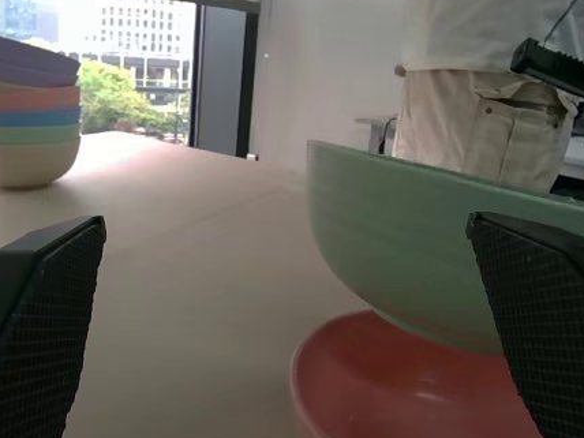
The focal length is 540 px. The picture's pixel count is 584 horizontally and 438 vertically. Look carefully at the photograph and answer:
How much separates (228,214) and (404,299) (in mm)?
371

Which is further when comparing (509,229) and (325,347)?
(325,347)

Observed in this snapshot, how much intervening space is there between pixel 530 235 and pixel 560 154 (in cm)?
96.8

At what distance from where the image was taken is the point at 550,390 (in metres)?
0.08

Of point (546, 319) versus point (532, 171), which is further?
point (532, 171)

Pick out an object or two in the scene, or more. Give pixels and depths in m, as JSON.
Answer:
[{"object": "person", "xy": [498, 21], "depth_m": 0.930}]

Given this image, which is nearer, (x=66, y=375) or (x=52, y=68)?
(x=66, y=375)

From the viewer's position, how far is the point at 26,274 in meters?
0.07

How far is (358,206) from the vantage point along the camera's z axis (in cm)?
20.3

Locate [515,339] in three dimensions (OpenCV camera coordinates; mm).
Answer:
(36, 20, 93)

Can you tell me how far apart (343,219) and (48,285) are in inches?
5.85

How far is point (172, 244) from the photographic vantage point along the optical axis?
46.3 centimetres

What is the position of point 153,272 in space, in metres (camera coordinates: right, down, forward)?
(-0.106, 0.041, 0.408)

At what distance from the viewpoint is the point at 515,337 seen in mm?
93

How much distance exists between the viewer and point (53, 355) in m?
0.07

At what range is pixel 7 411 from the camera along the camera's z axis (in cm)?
6.2

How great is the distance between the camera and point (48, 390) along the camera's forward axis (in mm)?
73
